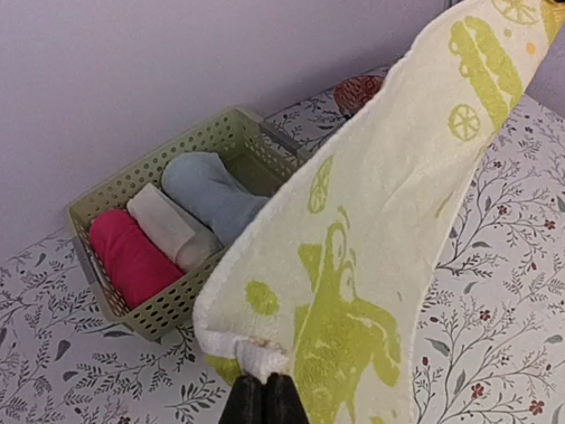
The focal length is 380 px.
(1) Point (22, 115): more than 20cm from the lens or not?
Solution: yes
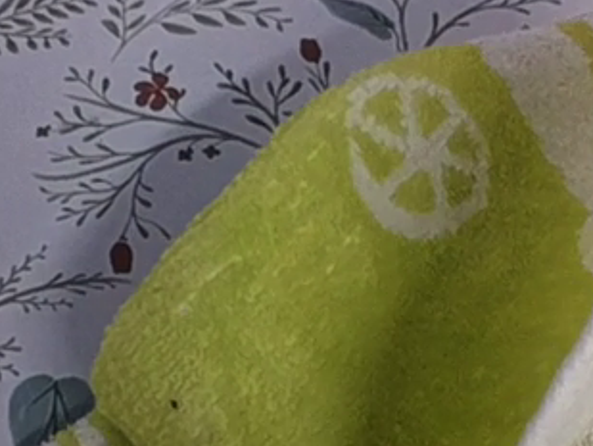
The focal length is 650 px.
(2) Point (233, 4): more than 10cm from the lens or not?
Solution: yes
